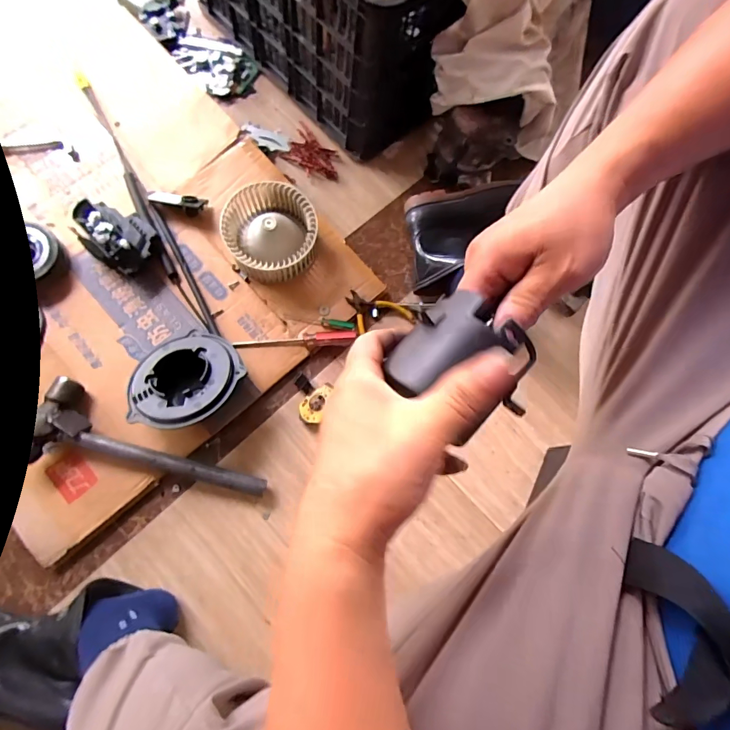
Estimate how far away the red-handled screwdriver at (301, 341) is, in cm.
67.6
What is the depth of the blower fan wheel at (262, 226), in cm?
68.1
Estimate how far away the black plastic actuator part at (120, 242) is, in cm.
65.2
